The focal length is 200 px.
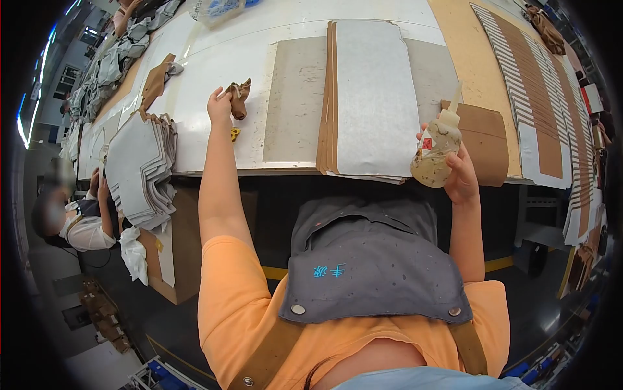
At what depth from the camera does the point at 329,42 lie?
409 millimetres

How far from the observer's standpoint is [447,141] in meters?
0.22

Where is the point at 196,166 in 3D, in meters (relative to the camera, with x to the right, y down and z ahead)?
(-0.337, -0.061, 0.486)

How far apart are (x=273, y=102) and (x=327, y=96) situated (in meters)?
0.13

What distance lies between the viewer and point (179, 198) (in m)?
0.53

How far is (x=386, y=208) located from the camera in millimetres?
470

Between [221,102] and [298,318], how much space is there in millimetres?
425

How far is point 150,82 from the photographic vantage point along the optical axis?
18.94 inches

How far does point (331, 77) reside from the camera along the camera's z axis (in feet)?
1.32

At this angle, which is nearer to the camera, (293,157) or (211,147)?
(211,147)

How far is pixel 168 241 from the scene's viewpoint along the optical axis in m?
0.53

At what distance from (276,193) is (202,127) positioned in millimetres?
1272

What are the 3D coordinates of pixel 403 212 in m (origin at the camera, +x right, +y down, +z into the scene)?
(0.216, 0.058, 0.464)

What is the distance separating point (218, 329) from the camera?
140 millimetres

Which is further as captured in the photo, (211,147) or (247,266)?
(211,147)

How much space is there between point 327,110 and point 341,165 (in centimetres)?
12.7

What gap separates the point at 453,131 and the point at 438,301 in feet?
0.72

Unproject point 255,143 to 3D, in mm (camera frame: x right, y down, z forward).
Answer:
(-144, -107, 452)

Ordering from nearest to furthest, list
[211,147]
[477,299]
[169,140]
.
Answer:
[477,299]
[211,147]
[169,140]

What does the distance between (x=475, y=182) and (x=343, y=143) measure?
0.852ft

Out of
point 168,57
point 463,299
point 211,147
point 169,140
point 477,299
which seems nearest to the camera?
point 463,299

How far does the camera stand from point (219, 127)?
0.36m
